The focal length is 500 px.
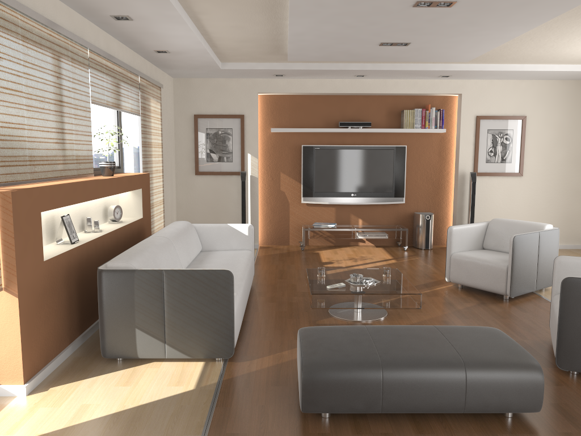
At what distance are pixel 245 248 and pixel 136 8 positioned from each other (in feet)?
8.66

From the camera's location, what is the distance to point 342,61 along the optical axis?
594 centimetres

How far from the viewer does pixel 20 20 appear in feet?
10.1

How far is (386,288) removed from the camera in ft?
13.9

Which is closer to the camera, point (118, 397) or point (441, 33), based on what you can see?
point (118, 397)

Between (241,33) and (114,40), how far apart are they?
1.22 m

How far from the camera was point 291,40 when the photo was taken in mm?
4889

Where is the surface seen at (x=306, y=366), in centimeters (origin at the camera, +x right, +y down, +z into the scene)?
(8, 78, 264)

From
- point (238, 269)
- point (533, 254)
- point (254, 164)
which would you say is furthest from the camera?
point (254, 164)

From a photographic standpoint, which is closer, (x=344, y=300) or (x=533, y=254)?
(x=344, y=300)

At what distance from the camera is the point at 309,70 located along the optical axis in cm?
663

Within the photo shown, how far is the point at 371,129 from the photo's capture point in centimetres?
750

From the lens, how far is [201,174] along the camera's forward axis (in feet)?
24.5

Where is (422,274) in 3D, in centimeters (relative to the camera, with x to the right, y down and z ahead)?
(158, 67, 600)

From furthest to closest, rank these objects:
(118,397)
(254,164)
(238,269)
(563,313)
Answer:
(254,164) → (238,269) → (563,313) → (118,397)

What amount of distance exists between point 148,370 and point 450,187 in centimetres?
585

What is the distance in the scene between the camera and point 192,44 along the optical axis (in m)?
5.08

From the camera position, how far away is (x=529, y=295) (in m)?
5.12

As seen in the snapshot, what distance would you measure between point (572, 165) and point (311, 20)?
17.5 feet

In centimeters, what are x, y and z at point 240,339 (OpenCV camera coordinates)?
(-38, 93, 386)

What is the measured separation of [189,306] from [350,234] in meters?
4.84

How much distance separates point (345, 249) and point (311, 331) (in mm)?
4552

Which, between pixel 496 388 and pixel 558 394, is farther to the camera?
pixel 558 394
